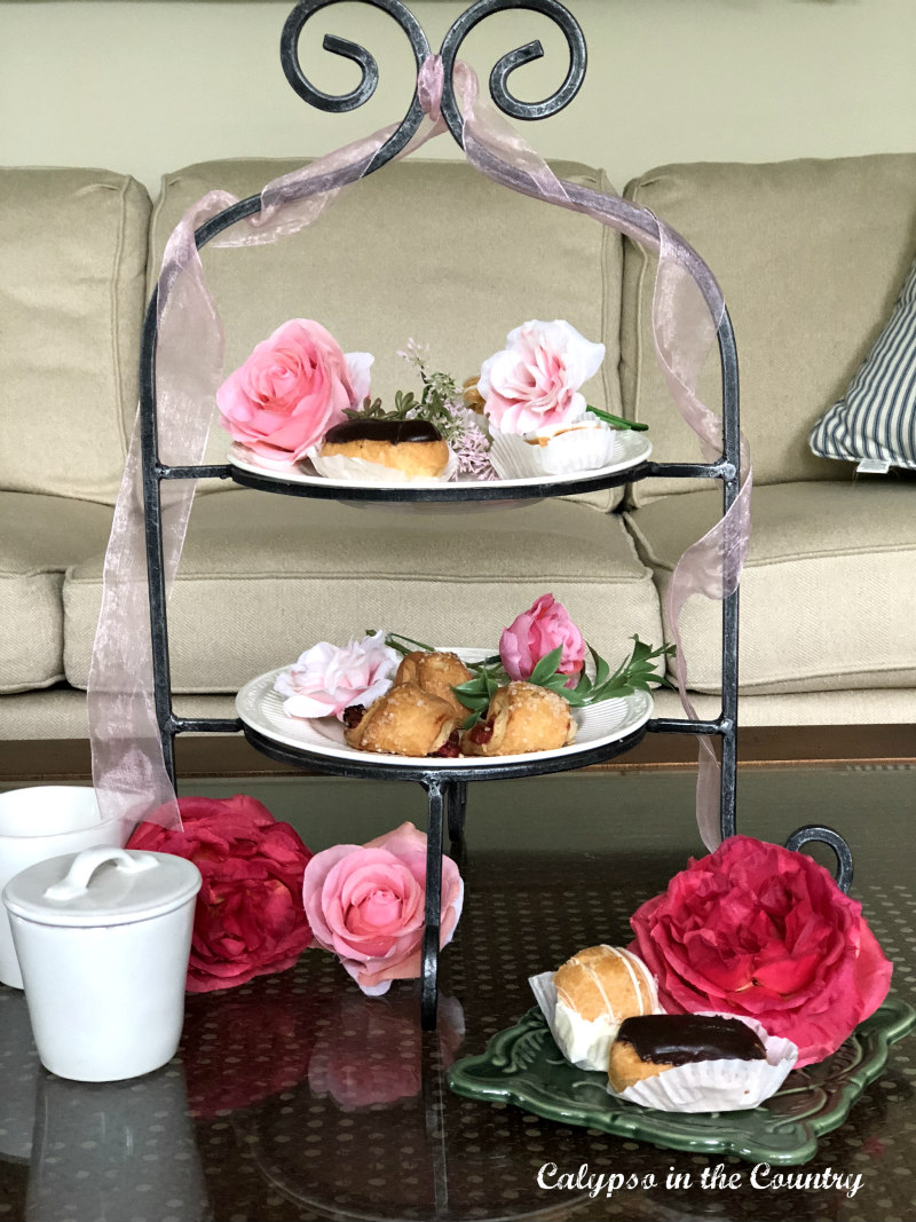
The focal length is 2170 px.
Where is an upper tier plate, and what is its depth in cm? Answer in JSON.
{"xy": [309, 477], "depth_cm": 121.3}
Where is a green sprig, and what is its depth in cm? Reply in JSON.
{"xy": [553, 677], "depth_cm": 126.2}
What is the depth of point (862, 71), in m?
2.915
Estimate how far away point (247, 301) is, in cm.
248.2
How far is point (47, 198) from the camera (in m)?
2.550
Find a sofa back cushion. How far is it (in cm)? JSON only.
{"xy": [410, 269], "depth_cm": 251.0}
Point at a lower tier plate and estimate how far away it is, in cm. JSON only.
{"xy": [334, 748], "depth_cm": 121.2}
